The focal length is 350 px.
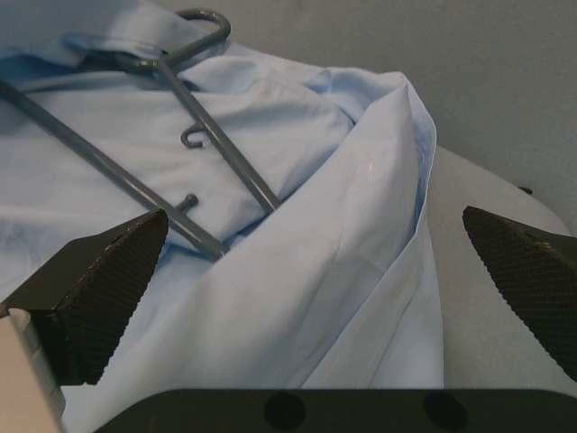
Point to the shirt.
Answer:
(325, 262)

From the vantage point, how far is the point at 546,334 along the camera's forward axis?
9.6 centimetres

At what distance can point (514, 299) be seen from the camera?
0.108 meters

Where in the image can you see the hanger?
[213,130]
